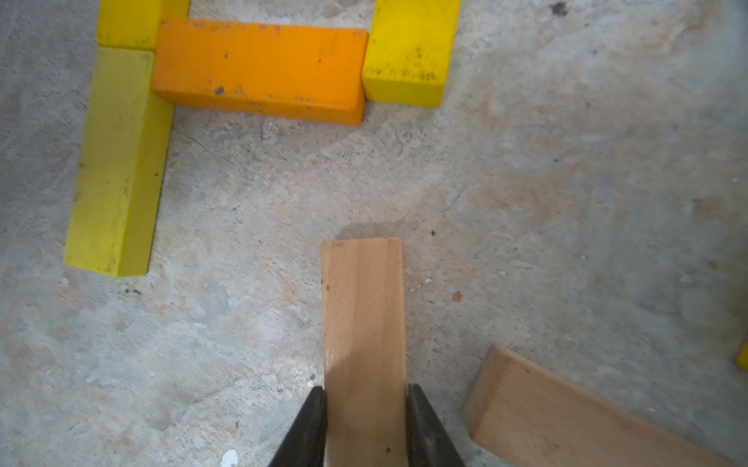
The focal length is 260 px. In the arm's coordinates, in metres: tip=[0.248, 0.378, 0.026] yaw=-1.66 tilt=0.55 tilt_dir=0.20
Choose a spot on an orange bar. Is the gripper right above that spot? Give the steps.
Orange bar: pixel (259, 67)
Where the gripper would land: (363, 396)
Error right in the image: about -0.040 m
Error up in the image: about 0.116 m
Image right, in the arm's axes = (cos(yaw), sin(yaw)) = (cos(-1.66), sin(-1.66)) = (-0.089, -0.996)
Image up, in the arm's axes = (-sin(yaw), cos(yaw)) = (0.996, -0.089)
Move = error right * image right + error up * image up = -0.040 * (-0.089, -0.996) + 0.116 * (0.996, -0.089) = (0.119, 0.030) m
Target = tip + move = (0.248, 0.378) + (0.119, 0.030) = (0.367, 0.408) m
Distance to move = sqrt(0.119^2 + 0.030^2) = 0.123 m
Lined up (within 0.02 m)? 0.123 >= 0.02, so no
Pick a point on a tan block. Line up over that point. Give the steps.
Tan block: pixel (363, 315)
Where the gripper would land: (363, 396)
Error right in the image: about 0.000 m
Error up in the image: about 0.029 m
Image right, in the arm's axes = (cos(yaw), sin(yaw)) = (cos(-1.66), sin(-1.66)) = (-0.089, -0.996)
Image up, in the arm's axes = (-sin(yaw), cos(yaw)) = (0.996, -0.089)
Move = error right * image right + error up * image up = 0.000 * (-0.089, -0.996) + 0.029 * (0.996, -0.089) = (0.029, -0.003) m
Target = tip + move = (0.248, 0.378) + (0.029, -0.003) = (0.277, 0.375) m
Distance to move = sqrt(0.029^2 + (-0.003)^2) = 0.029 m
Lined up already (within 0.02 m)? 0.029 >= 0.02, so no
